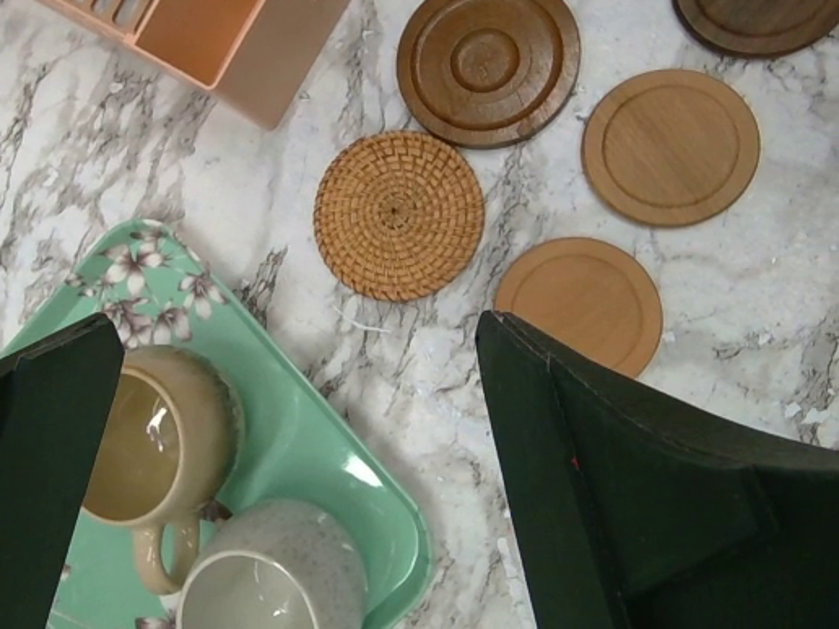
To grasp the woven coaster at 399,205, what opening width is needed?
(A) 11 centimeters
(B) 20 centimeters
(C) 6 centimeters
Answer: (A) 11 centimeters
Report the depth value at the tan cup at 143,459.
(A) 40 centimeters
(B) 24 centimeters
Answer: (A) 40 centimeters
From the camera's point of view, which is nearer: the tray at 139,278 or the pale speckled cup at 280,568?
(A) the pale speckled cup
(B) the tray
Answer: (A) the pale speckled cup
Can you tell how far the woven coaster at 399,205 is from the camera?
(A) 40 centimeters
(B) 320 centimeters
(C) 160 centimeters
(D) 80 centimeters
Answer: (A) 40 centimeters
